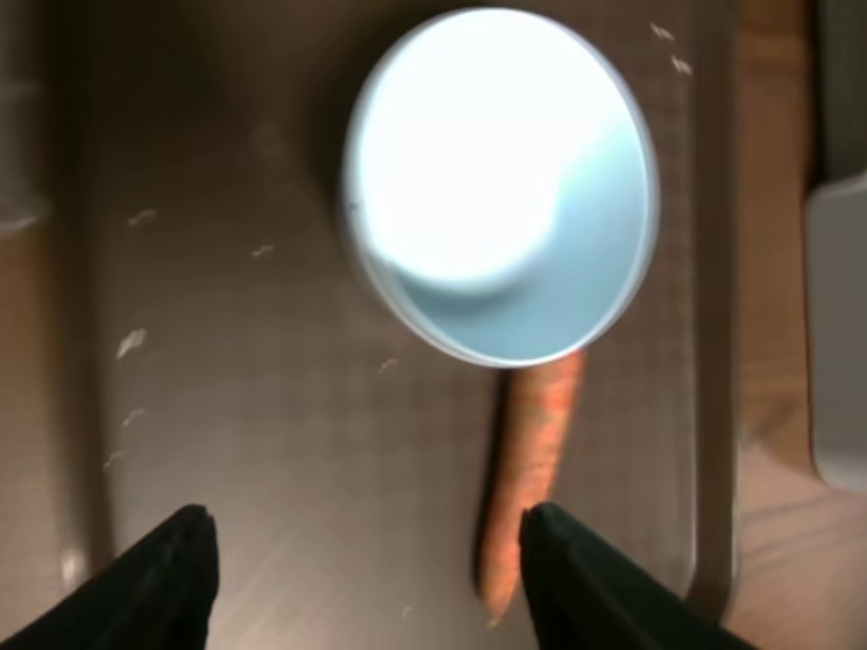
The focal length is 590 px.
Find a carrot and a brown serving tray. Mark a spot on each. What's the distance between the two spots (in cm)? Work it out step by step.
Carrot: pixel (542, 390), depth ≈ 23.3 cm
Brown serving tray: pixel (293, 417), depth ≈ 22.3 cm
Offset in the image plane ≈ 9.8 cm
Depth offset = 23.3 − 22.3 = 1.0 cm
Straight-line distance = √(offset in the image plane² + depth offset²) = √(9.8² + 1.0²) = 9.9 cm
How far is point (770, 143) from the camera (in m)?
0.31
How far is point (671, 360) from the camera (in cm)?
29.0
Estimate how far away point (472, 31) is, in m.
0.22
